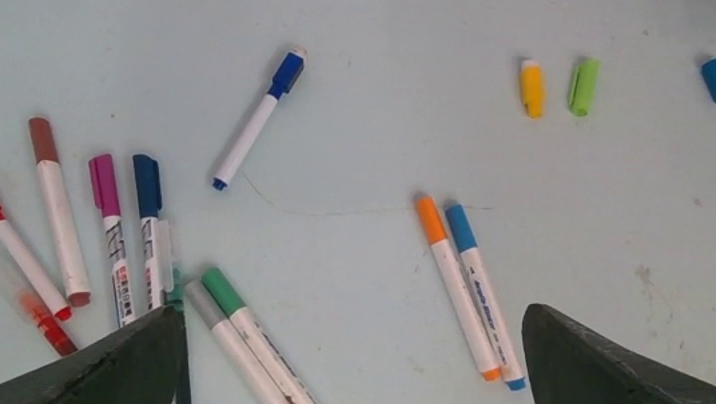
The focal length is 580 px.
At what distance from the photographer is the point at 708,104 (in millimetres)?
428

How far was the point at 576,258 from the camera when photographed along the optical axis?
0.381 meters

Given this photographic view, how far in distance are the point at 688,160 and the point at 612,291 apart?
4.64 inches

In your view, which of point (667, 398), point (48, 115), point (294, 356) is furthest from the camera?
point (48, 115)

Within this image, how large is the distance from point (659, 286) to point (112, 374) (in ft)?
1.228

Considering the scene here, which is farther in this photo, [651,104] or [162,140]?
[651,104]

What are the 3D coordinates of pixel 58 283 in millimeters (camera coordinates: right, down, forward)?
(-179, 49, 339)

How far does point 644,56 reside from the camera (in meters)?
0.435

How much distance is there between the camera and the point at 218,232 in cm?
36.1

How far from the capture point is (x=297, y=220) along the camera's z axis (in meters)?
0.368

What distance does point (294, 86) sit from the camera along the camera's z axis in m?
0.396

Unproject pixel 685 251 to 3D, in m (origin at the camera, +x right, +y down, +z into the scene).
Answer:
(0.227, 0.034, 0.391)

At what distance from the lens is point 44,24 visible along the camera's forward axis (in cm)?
39.0

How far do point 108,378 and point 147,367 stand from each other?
0.020 metres

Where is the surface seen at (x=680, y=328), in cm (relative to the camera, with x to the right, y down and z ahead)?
(21.6, 8.5, 37.5)

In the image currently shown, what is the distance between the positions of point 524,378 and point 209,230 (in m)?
0.219

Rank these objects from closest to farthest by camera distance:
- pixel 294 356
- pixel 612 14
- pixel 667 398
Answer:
pixel 667 398 → pixel 294 356 → pixel 612 14

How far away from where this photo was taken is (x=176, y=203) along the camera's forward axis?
1.193 ft

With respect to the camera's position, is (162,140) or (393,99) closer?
(162,140)

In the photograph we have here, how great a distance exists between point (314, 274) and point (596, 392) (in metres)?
0.268

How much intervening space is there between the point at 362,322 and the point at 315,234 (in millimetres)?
63

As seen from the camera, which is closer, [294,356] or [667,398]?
[667,398]

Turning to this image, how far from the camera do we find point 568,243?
38.4cm
